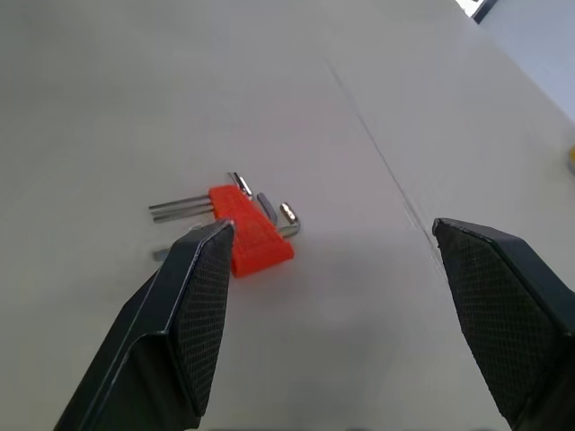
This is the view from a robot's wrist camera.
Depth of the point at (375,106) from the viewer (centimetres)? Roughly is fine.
The point at (375,106) sits about 31 cm away.

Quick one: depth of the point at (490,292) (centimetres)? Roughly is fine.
Close to 7 cm.

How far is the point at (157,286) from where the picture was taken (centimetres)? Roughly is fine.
That's 7 cm.

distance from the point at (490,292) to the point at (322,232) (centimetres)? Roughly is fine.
13 cm or so.

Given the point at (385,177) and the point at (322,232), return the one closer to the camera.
the point at (322,232)

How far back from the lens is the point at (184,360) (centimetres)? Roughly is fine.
Somewhere near 6 cm.

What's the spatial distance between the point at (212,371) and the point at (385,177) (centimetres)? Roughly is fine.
I'd say 22 cm.

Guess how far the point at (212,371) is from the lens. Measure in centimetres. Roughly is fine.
The depth is 8 cm.

